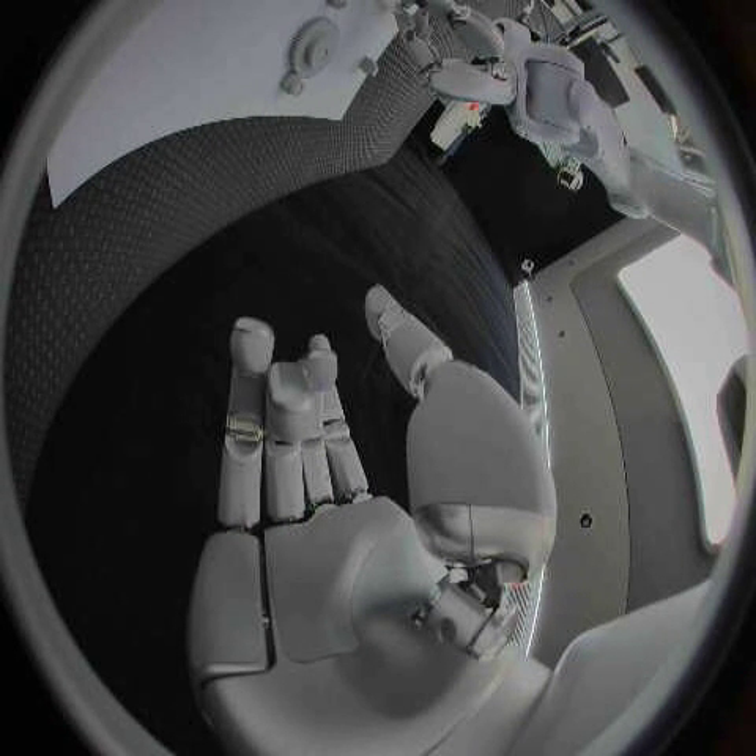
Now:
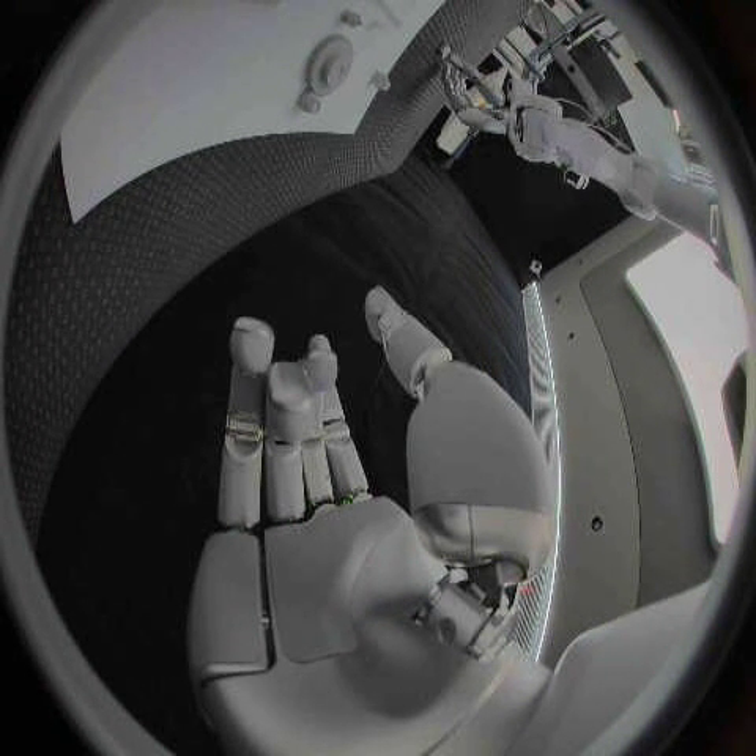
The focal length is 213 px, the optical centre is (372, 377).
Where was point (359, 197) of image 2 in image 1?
[351, 189]
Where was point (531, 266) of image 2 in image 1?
[523, 265]
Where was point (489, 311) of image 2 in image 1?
[479, 307]
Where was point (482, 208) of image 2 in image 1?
[475, 206]
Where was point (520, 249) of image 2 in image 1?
[512, 248]
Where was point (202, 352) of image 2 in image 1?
[187, 341]
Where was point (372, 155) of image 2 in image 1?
[361, 144]
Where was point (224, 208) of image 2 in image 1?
[206, 191]
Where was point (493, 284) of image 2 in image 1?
[484, 281]
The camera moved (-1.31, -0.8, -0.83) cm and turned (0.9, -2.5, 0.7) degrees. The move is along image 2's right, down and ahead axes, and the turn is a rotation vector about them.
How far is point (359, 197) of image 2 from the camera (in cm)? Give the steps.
Same point in image 1: (351, 189)
Lens distortion: too large to triangulate
Estimated depth ≈ 95.1 cm
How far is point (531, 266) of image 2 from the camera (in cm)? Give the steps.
Same point in image 1: (523, 265)
Lens distortion: too large to triangulate
Estimated depth ≈ 216.0 cm
